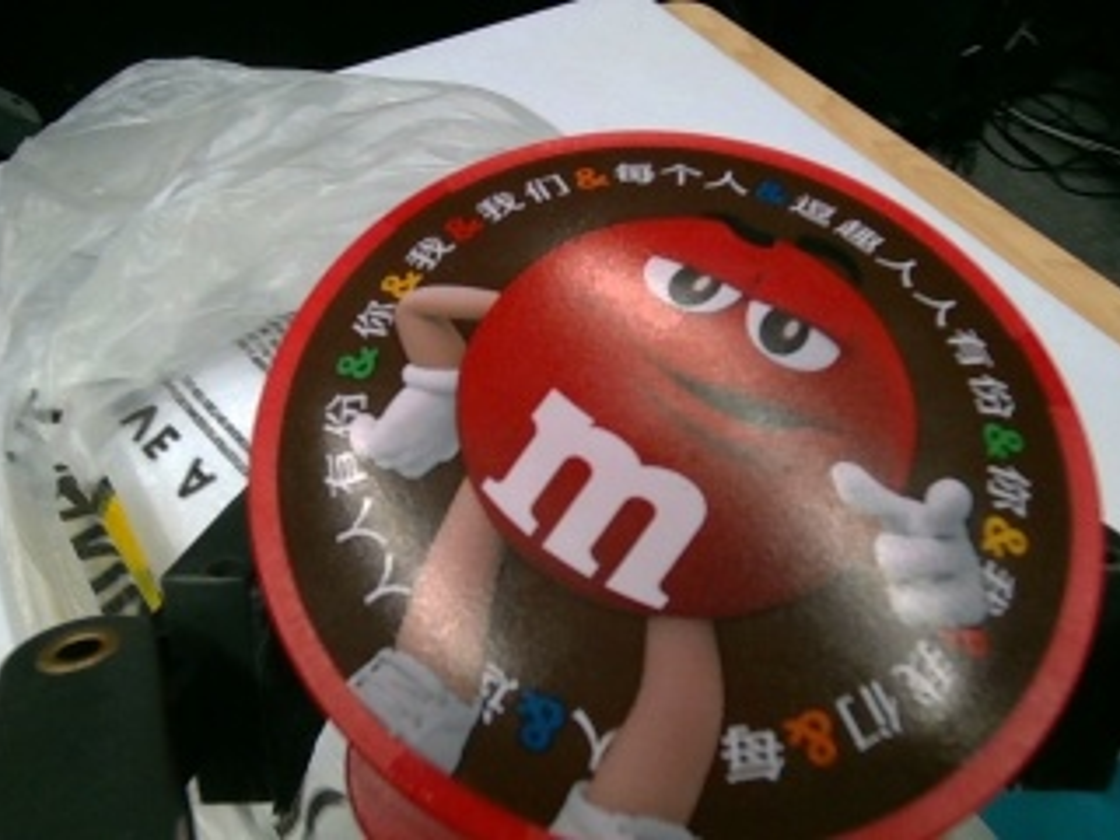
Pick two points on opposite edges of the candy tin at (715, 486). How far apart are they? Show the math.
Physical size: about 5.8 cm
Endpoints: (253, 486), (1093, 486)
Size in pixels = 1093 - 253 = 840 px
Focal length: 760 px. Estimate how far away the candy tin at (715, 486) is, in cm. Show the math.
Depth = focal length * physical size / size in pixels = 760 * 5.8 / 840 = 5.2 cm
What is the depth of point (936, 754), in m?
0.04
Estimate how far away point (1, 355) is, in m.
0.27
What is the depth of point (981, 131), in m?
1.56
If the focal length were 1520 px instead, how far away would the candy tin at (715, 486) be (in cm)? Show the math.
Depth = focal length * physical size / size in pixels = 1520 * 5.8 / 840 = 10.5 cm
